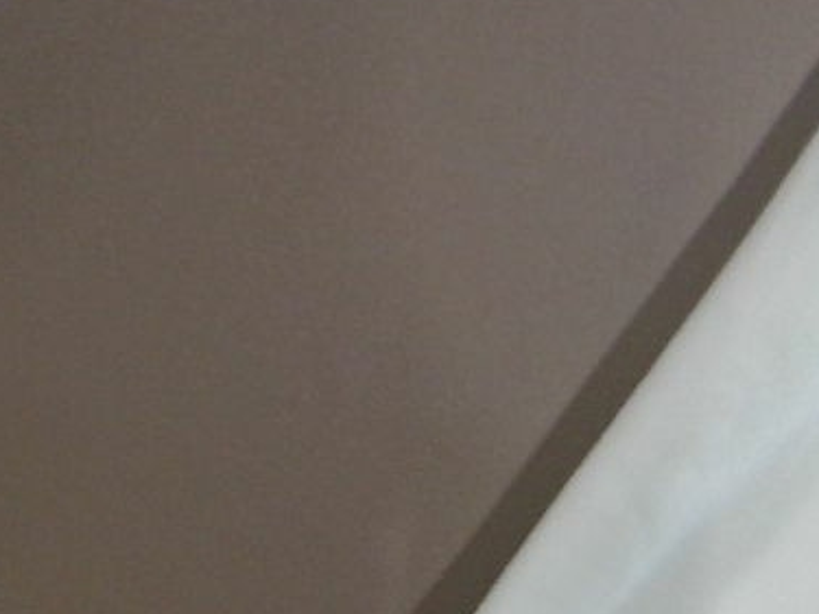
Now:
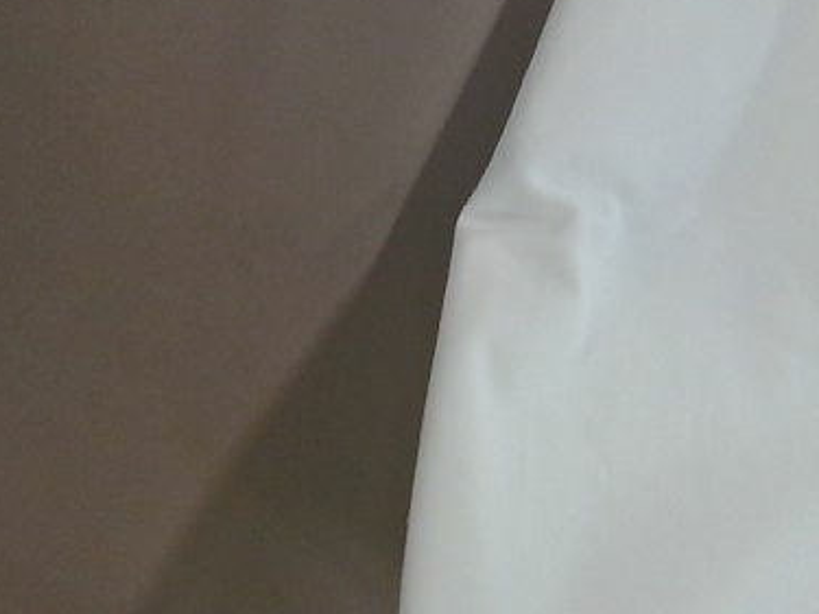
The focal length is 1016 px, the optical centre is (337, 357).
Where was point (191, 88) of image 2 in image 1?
[28, 426]
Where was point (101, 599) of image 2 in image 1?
out of view
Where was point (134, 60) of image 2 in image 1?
out of view
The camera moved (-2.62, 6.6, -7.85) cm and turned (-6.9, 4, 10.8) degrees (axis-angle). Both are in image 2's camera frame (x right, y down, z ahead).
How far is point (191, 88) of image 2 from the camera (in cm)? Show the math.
Match in image 1: (28, 426)
Lens distortion: small
With the camera's turn undone = (28, 426) rotated by (6.9, -4, -10.8) degrees = (-42, 369)
Parallax in y = 369 - 88 = 281 px
Pixels from centre = 369 - 357 = 12 px
Depth = (focal length * move down - pixels from centre * move ahead) / parallax = (1016 * 6.6 - 12 * (-7.85)) / 281 = (6705.6 - (-94.2)) / 281 = 6799.8 / 281 = 24.2 cm
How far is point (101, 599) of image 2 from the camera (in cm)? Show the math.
Match in image 1: out of view, so can't triangulate
Estimated depth: about 24.5 cm
